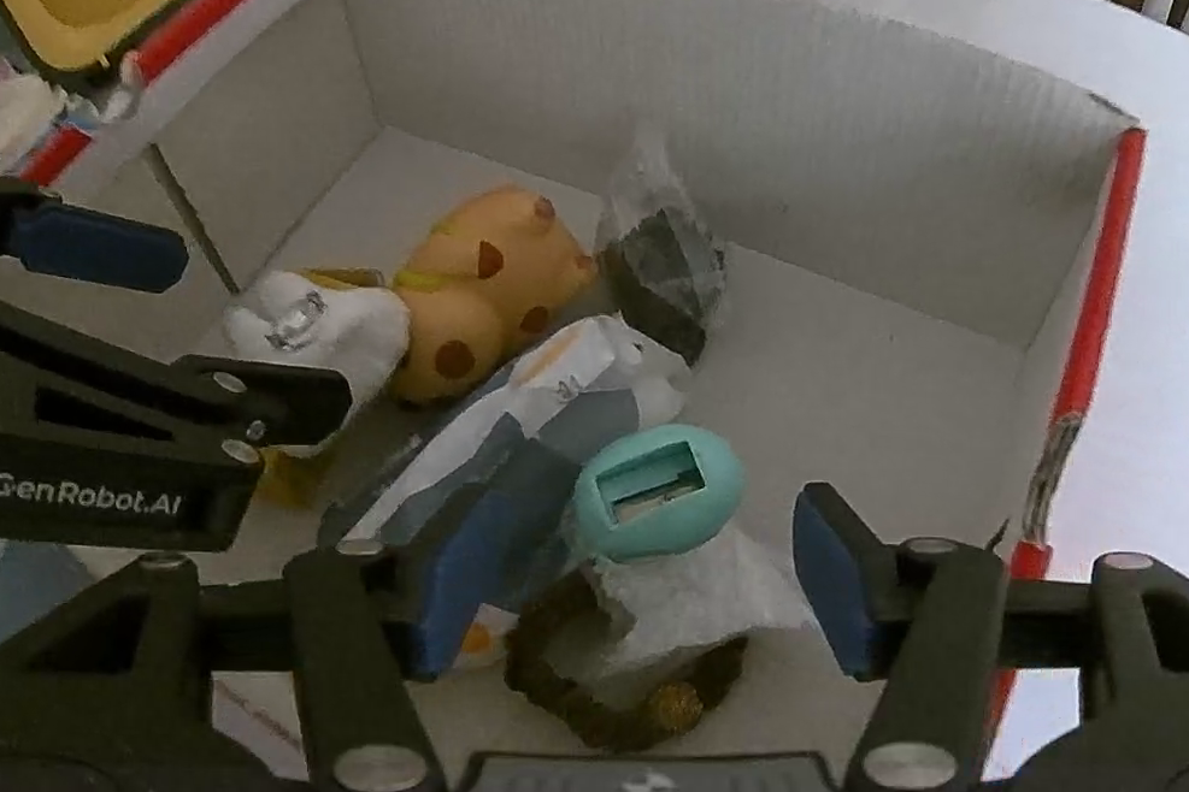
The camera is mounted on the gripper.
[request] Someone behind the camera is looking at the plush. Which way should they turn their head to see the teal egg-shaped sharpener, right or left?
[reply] right
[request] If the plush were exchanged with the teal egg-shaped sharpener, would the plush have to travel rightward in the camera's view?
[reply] yes
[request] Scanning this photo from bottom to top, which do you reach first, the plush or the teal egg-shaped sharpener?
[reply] the teal egg-shaped sharpener
